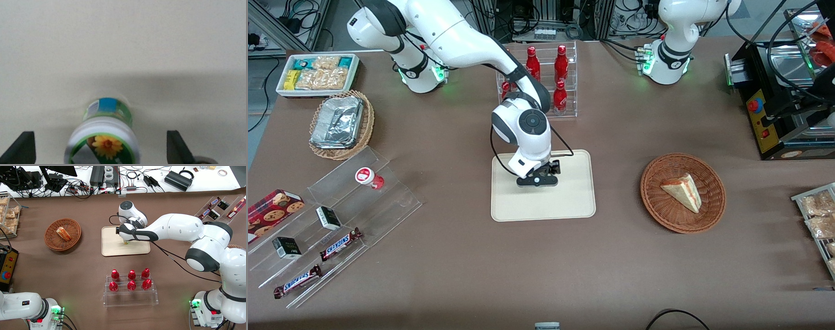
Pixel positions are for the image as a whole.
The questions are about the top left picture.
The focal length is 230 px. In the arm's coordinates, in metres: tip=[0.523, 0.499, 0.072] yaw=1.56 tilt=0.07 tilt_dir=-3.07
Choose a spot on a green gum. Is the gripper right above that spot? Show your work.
Green gum: pixel (103, 157)
Going straight down, the gripper lands at: (102, 132)
Offset right in the picture ≈ 0.001 m
Offset up in the picture ≈ -0.017 m
Picture right, in the arm's axes = (cos(yaw), sin(yaw)) = (cos(1.56), sin(1.56)) = (0.011, 1.000)
Picture up, in the arm's axes = (-sin(yaw), cos(yaw)) = (-1.000, 0.011)
Move = offset right × picture right + offset up × picture up = 0.001 × (0.011, 1.000) + (-0.017) × (-1.000, 0.011) = (0.017, 0.001) m
New position = tip + move = (0.523, 0.499) + (0.017, 0.001) = (0.540, 0.500) m
Length of the move = √(0.017² + 0.001²) = 0.017 m
Lined up (within 0.02 m)? 0.017 < 0.02, so yes
